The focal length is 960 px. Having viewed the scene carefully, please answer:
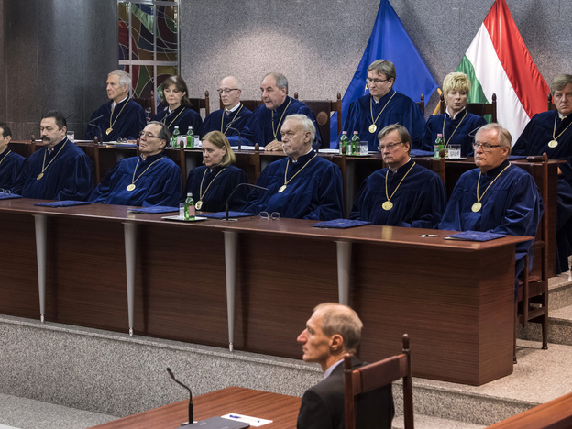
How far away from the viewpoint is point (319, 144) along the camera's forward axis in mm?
8046

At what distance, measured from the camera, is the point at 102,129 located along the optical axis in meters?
9.64

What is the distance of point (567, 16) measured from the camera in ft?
28.8

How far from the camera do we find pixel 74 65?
425 inches

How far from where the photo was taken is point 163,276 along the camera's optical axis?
567cm

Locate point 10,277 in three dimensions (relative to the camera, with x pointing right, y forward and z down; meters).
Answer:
(-1.80, 6.28, 0.41)

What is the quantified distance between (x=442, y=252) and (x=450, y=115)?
3.36 metres

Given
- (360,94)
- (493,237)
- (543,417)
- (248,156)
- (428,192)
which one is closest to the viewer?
(543,417)

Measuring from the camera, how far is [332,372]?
3.00 metres

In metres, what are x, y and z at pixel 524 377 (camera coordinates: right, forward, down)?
(1.17, 4.76, 0.80)

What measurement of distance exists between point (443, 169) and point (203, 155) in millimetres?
1612

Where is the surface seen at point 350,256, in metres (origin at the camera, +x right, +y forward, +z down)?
(0.33, 4.92, 0.21)

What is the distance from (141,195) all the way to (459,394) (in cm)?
323

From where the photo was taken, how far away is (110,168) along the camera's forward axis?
7950mm

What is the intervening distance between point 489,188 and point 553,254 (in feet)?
2.80

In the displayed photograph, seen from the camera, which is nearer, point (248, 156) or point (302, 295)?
point (302, 295)

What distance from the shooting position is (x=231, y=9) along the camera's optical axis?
439 inches

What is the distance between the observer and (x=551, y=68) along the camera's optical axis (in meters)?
8.96

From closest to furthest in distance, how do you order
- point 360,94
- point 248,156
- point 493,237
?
point 493,237
point 248,156
point 360,94

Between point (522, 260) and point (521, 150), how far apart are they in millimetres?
2500

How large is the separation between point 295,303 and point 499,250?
3.71 feet

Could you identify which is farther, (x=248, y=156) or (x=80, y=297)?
(x=248, y=156)

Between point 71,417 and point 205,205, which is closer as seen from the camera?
point 71,417
